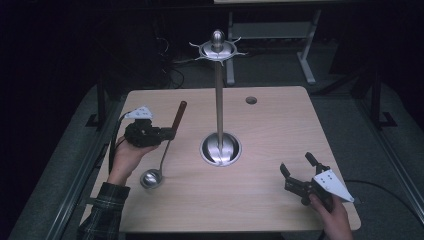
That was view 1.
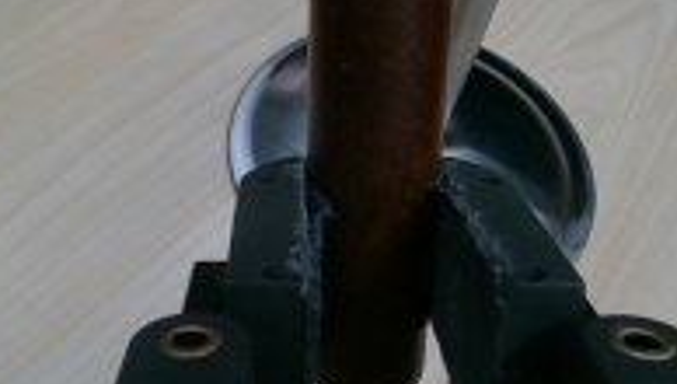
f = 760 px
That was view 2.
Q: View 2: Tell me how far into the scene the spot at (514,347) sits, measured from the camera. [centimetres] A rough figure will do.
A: about 8 centimetres
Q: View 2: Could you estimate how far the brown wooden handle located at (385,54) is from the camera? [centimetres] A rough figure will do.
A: about 9 centimetres
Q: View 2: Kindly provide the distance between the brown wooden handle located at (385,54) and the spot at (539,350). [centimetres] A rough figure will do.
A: about 4 centimetres
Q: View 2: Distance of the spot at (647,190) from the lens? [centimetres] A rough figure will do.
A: about 32 centimetres
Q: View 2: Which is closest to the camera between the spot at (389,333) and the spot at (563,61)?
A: the spot at (389,333)
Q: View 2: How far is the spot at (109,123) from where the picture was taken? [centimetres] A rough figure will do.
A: about 29 centimetres
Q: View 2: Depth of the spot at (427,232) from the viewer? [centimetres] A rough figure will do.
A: about 10 centimetres
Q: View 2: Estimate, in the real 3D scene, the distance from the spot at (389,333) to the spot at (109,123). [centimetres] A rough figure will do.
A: about 22 centimetres
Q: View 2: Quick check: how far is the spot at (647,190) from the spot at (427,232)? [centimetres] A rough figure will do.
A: about 25 centimetres
